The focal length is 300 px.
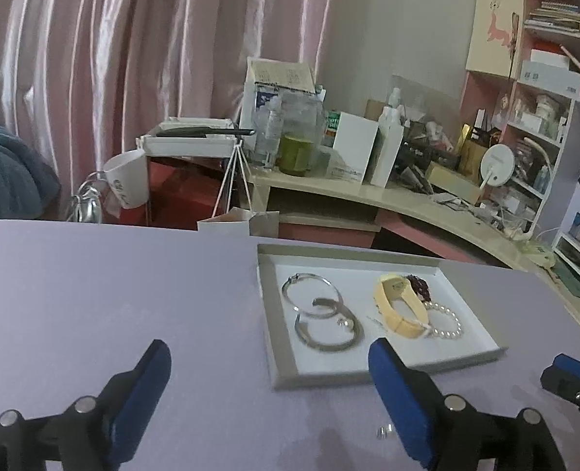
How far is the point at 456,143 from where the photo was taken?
1.099m

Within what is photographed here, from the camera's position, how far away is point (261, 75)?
74.0 cm

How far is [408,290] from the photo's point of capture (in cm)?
34.0

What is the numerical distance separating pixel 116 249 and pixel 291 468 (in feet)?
1.060

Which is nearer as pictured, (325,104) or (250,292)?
(250,292)

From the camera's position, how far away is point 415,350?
0.939 ft

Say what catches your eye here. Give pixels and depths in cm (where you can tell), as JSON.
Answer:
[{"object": "small silver ring", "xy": [383, 430]}, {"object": "tray", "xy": [279, 333], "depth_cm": 27.5}]

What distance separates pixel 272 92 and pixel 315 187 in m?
0.298

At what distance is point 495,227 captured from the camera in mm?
843

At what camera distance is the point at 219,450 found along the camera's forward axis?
163 millimetres

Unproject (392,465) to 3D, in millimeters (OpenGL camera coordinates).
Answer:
(83, -173, -169)

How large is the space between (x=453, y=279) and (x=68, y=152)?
3.801ft

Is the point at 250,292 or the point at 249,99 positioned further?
the point at 249,99

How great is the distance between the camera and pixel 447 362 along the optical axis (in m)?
0.248

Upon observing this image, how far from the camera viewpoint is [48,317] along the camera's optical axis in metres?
0.218

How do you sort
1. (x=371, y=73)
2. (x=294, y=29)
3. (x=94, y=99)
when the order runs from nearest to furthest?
(x=94, y=99)
(x=294, y=29)
(x=371, y=73)

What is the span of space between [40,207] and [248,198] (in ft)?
2.442

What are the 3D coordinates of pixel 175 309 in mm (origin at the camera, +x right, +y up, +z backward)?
(-114, -72, -275)
